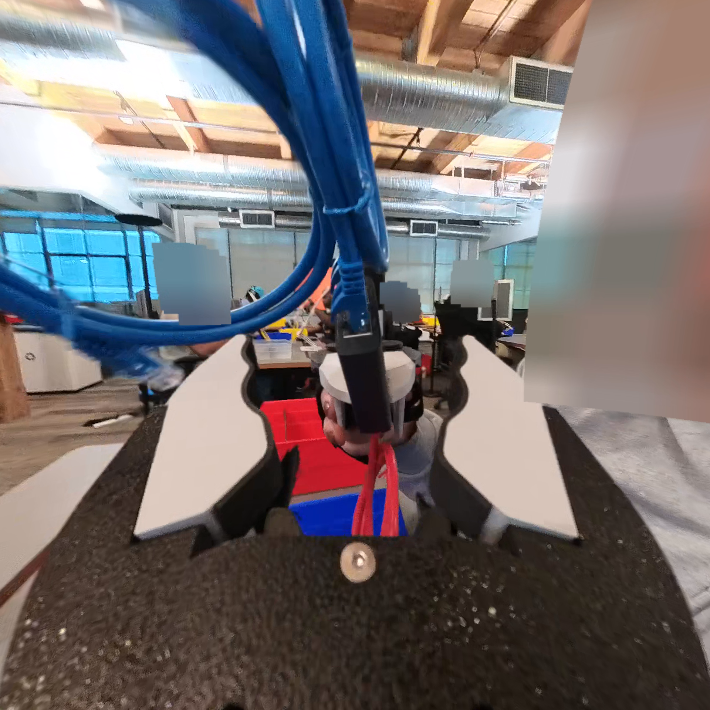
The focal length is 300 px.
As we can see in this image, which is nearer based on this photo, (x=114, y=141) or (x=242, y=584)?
(x=242, y=584)

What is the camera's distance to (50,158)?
348.8cm

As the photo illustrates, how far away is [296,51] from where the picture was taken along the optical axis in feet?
0.215

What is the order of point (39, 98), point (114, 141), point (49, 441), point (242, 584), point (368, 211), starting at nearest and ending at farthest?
point (242, 584) → point (368, 211) → point (49, 441) → point (39, 98) → point (114, 141)

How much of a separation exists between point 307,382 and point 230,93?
7.315 feet

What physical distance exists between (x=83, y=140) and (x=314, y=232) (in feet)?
18.514

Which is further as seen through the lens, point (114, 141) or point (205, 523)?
point (114, 141)

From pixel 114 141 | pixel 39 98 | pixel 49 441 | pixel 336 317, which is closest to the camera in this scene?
pixel 336 317

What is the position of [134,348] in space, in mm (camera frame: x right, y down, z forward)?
(-89, -3, 120)

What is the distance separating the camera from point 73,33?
1.828m

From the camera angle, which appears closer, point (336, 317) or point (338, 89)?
point (338, 89)

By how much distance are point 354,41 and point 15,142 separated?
3954 millimetres

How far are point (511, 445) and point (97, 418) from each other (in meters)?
3.626

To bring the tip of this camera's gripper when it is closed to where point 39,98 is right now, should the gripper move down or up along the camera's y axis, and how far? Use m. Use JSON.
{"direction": "up", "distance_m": 2.653}

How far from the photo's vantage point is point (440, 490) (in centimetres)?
7.4

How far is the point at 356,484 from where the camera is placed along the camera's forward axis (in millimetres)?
523

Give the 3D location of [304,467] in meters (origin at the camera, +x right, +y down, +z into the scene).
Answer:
(-0.082, 0.182, 0.483)

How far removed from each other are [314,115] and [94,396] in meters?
4.474

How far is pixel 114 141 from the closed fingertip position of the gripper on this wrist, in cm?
624.1

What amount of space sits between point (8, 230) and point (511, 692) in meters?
6.757

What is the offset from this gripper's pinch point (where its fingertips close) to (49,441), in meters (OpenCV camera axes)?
(-2.313, 0.664, 2.113)

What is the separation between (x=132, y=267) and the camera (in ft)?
16.238

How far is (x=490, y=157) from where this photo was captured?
4065 millimetres

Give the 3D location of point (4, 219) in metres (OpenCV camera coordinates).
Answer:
(-4.898, -1.891, 4.168)

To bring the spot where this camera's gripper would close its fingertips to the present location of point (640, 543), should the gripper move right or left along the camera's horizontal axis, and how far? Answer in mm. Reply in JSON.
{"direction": "right", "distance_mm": 53}

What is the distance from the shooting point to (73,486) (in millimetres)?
523

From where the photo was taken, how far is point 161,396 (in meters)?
1.890
